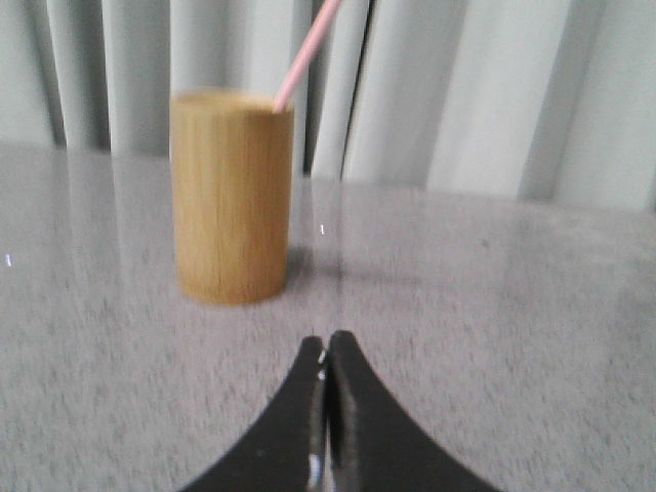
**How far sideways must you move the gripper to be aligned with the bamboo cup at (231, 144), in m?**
0.058 left

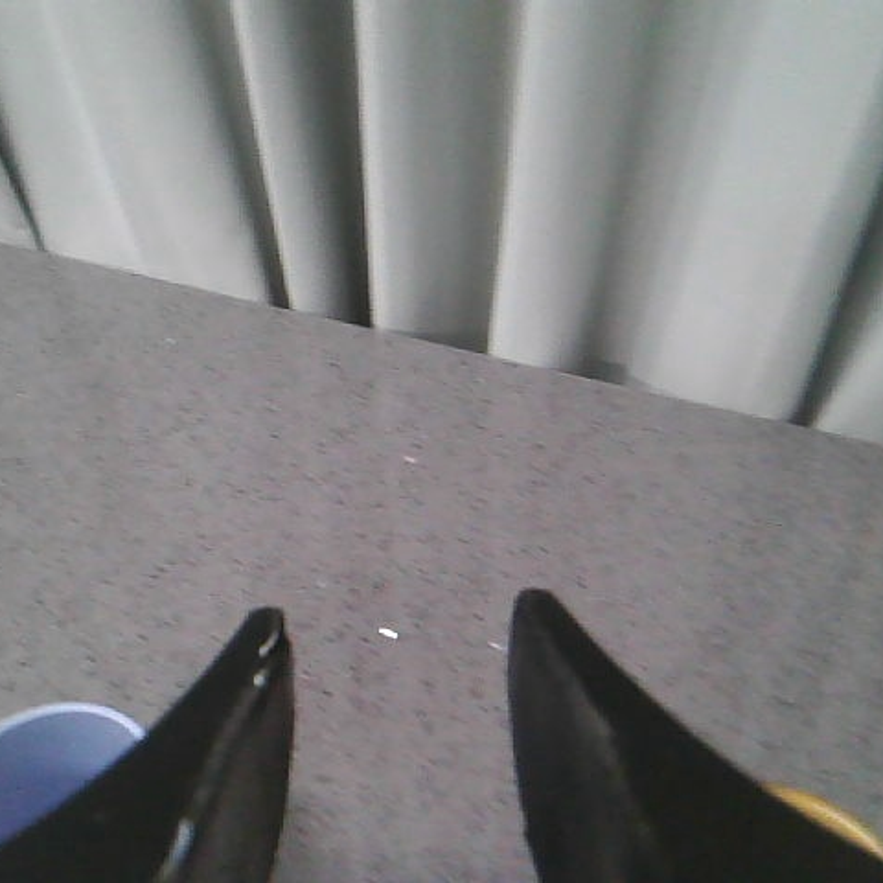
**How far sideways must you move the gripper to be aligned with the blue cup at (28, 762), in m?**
0.123 left

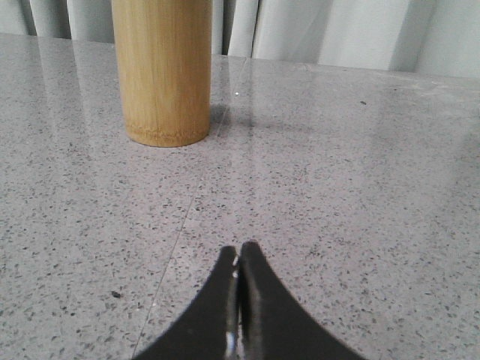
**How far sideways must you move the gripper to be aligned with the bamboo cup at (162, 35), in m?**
0.058 left

